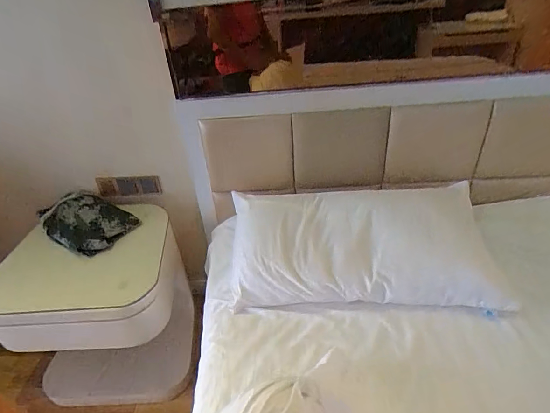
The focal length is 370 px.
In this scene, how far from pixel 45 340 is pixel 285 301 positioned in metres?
0.777

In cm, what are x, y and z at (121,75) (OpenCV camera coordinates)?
(-50.1, -42.5, 119.9)

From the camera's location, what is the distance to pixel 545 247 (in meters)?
1.243

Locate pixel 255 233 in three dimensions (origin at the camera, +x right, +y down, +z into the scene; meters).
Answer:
(-0.066, 0.090, 1.231)

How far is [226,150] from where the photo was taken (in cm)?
144.1

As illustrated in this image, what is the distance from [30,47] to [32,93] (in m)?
0.163

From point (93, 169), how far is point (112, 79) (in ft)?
1.344

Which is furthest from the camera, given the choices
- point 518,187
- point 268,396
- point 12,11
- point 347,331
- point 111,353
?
point 111,353

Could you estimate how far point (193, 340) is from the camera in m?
1.553

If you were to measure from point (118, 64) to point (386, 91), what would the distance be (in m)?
0.868

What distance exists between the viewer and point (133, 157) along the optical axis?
1423 millimetres

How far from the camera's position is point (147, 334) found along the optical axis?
47.08 inches

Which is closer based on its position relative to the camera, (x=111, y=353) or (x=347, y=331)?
(x=347, y=331)

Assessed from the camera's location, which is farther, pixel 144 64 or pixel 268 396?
pixel 144 64

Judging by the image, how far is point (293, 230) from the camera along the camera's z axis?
117.7cm

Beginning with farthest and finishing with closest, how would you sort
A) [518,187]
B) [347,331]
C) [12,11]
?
[518,187] > [12,11] > [347,331]

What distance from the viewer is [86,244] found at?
4.148ft

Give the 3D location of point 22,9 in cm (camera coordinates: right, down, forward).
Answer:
(-75.7, -59.1, 110.4)

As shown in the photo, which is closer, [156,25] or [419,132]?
[156,25]

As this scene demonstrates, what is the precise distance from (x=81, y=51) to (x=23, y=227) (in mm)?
826

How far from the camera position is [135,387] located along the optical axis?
1.421m

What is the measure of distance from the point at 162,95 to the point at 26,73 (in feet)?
1.683

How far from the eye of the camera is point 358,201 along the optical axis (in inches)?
46.06
